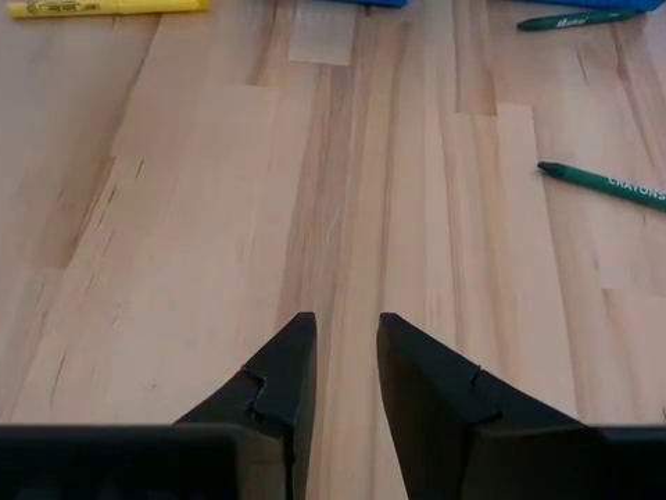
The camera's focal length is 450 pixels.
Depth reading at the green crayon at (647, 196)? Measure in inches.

10.0

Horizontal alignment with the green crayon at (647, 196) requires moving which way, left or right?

right

